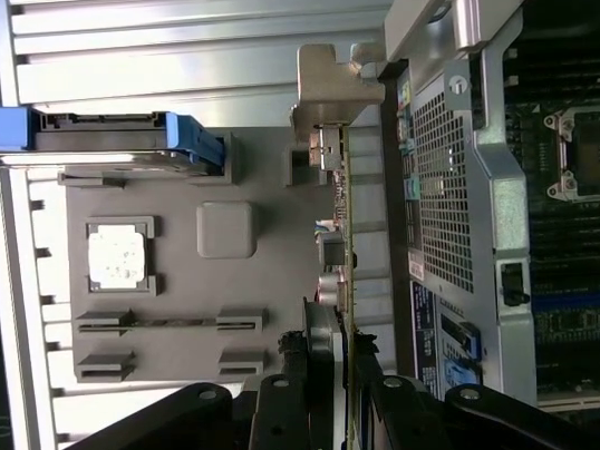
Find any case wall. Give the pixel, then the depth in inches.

[450, 149], 9.6 in

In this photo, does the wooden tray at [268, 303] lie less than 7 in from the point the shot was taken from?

Not in this picture

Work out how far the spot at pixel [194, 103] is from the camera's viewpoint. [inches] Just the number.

14.2

